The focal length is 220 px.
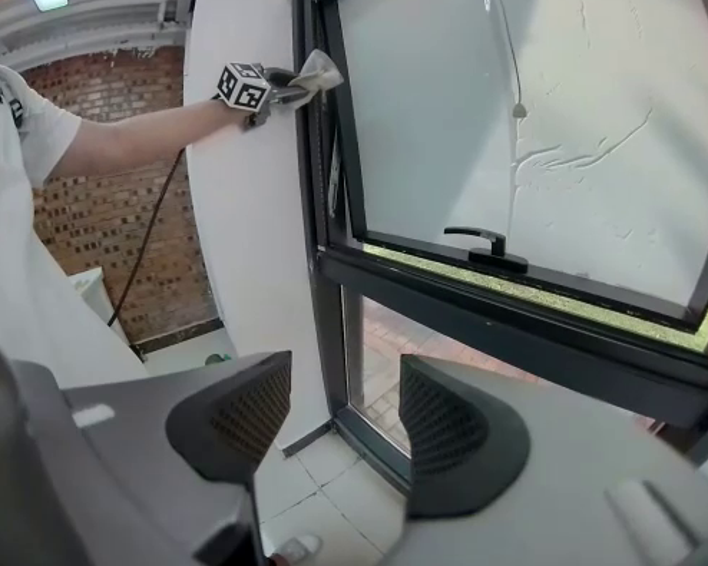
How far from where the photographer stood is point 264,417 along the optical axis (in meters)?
0.081

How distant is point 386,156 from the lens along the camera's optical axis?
1.502 ft

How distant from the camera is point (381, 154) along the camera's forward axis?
46.3 centimetres

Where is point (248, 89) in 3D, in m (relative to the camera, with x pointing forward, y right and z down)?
(0.270, -0.188, -0.337)

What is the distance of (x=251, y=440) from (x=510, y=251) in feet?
1.459

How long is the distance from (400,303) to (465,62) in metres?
0.471

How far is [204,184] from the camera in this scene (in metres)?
0.386

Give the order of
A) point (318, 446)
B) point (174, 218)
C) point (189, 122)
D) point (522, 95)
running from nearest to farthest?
point (522, 95) → point (189, 122) → point (318, 446) → point (174, 218)

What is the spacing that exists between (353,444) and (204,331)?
143.0 centimetres

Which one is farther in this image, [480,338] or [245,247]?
[245,247]

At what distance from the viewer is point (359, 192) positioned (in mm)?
552

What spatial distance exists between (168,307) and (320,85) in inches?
69.67

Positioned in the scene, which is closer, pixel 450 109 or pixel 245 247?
pixel 450 109

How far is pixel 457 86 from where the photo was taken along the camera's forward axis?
27.6 cm

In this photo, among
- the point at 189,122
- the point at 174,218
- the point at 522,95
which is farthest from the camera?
the point at 174,218

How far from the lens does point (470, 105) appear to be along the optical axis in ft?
0.920

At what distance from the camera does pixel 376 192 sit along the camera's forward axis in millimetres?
528

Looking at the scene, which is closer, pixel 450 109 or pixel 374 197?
pixel 450 109

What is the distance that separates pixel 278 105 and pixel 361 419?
115.4 centimetres

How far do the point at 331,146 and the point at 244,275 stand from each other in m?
0.395

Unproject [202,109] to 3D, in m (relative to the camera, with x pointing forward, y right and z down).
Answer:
(0.270, -0.279, -0.308)

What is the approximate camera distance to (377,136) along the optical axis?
0.447m

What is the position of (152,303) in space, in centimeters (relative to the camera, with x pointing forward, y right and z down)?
(125.9, -147.1, 19.6)
